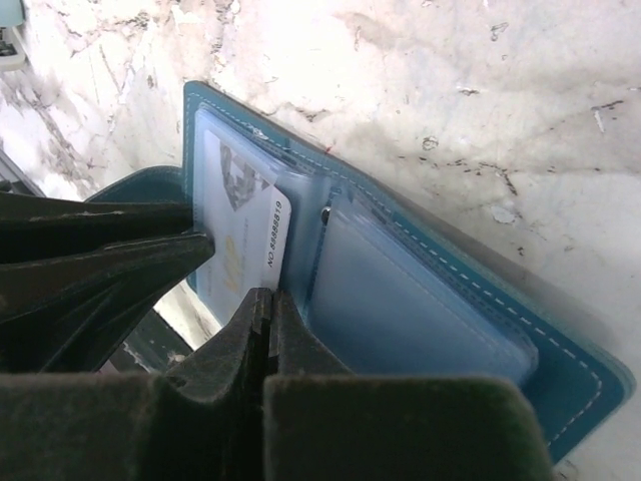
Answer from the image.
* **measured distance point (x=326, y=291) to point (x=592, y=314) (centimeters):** 7
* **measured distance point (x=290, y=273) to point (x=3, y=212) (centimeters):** 9
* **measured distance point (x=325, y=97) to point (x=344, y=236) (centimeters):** 4
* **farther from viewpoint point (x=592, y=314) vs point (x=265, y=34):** point (x=265, y=34)
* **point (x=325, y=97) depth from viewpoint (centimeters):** 12
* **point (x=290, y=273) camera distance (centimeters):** 14
